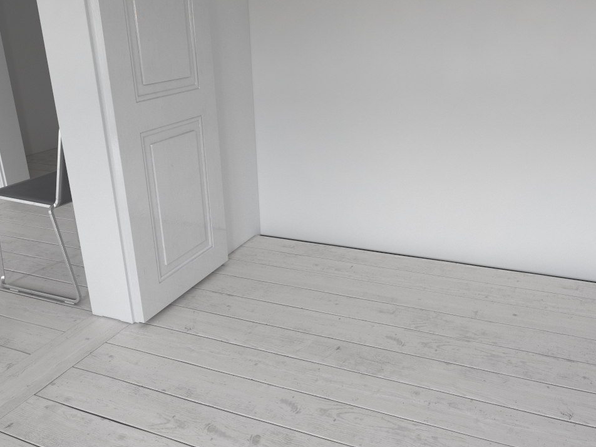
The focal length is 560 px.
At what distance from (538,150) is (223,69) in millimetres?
1504

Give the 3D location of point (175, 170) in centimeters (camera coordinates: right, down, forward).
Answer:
(-51, -22, 231)

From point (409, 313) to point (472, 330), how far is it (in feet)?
0.85

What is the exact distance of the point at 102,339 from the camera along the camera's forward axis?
217 centimetres

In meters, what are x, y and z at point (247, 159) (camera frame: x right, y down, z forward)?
(-0.27, -0.35, 3.00)

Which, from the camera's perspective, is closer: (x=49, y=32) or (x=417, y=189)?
(x=49, y=32)

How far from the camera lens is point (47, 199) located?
2.43 m

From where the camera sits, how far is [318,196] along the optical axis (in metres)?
3.02

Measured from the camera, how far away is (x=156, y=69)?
2.12 meters

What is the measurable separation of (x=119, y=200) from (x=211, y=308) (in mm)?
624

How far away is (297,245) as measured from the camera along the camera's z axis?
3029 millimetres

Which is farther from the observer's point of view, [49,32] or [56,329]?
[56,329]

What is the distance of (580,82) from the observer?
2.34 metres

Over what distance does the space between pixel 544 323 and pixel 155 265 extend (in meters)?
1.57

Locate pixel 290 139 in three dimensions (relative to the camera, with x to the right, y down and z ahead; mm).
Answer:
(-42, -447, 2974)

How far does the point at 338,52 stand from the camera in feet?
8.91

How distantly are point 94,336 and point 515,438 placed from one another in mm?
1557

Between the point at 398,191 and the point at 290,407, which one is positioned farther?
the point at 398,191

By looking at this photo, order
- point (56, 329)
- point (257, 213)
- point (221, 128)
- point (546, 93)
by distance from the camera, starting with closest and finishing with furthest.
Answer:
point (56, 329) < point (546, 93) < point (221, 128) < point (257, 213)

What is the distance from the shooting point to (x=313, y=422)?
66.7 inches

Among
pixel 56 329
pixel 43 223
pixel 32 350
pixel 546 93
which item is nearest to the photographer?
pixel 32 350

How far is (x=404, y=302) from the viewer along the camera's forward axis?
7.83 feet

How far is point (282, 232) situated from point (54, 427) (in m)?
1.72
